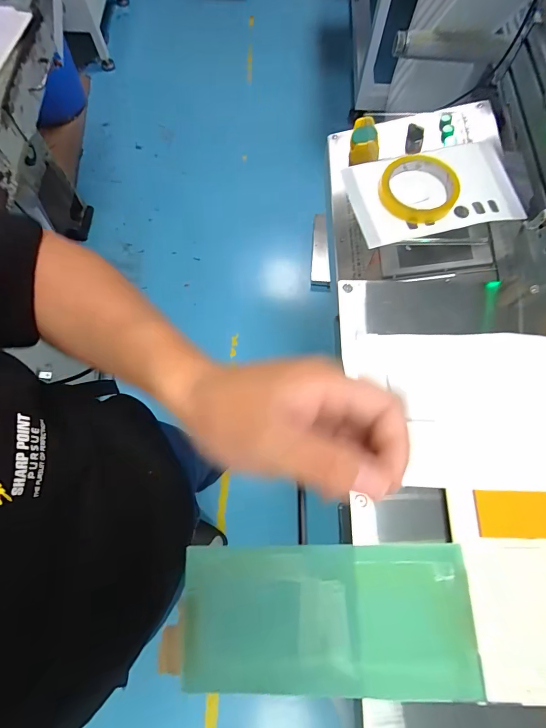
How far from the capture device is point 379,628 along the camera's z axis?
9.50 inches

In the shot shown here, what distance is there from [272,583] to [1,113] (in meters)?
0.99

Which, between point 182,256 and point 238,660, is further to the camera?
point 182,256

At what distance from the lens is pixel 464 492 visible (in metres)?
0.26

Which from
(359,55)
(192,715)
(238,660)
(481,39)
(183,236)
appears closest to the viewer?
(238,660)

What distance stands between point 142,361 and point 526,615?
0.999 ft

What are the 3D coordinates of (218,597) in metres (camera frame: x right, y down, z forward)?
(-0.039, 0.170, 0.255)

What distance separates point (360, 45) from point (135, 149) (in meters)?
1.35

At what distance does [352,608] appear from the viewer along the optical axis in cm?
24.6

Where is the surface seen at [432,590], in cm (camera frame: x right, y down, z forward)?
(11.1, 15.8, 24.6)

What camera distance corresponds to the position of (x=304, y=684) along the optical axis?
0.23m

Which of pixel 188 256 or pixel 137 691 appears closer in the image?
pixel 137 691

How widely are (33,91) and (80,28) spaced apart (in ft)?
5.16

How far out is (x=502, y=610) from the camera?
23.8cm

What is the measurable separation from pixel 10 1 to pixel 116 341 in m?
1.12

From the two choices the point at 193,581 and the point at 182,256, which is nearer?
the point at 193,581

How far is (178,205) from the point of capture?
1.77m

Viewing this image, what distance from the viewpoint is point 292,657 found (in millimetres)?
238

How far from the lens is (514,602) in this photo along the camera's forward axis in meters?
0.24

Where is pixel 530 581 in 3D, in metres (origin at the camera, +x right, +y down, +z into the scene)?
(0.178, 0.150, 0.243)

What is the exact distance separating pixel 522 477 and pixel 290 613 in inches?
7.74

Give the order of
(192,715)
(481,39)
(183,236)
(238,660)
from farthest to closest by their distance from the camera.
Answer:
(183,236) > (481,39) > (192,715) > (238,660)

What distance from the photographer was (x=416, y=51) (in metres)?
1.28
